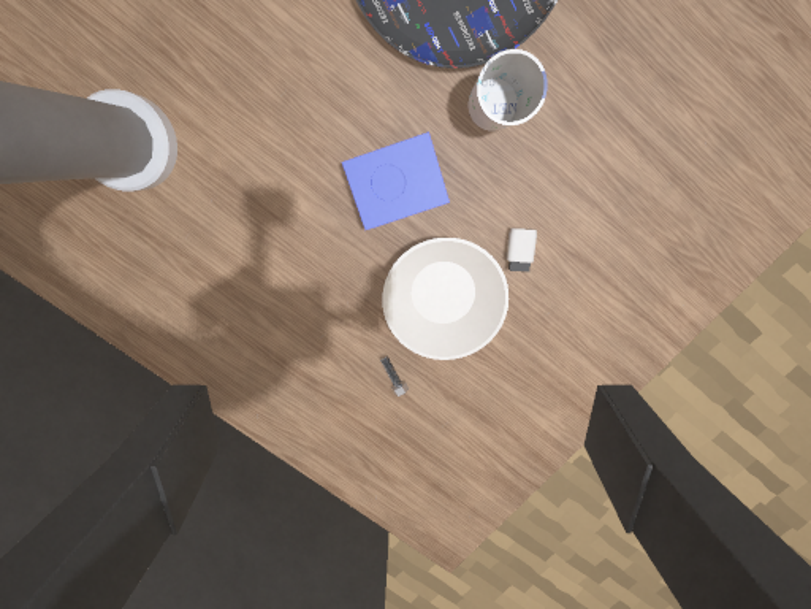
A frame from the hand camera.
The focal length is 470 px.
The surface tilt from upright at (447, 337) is 40°.
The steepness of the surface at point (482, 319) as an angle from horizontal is 51°.
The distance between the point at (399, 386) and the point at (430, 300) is 9.9 centimeters.
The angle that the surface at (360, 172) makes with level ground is 0°.
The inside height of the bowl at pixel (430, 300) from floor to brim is 3.1 centimeters.
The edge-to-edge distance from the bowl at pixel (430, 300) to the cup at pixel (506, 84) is 10.1 centimeters.
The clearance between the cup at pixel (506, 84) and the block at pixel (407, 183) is 4.2 centimeters.
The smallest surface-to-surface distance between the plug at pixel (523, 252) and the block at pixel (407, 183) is 6.8 centimeters.
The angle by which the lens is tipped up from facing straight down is 16°.
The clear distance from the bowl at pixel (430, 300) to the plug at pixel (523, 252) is 1.9 centimeters.
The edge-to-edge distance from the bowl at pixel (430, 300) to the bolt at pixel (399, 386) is 3.7 centimeters.
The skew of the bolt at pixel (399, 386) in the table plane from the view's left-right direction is 64°.
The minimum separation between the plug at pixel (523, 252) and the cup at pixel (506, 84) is 9.3 centimeters.
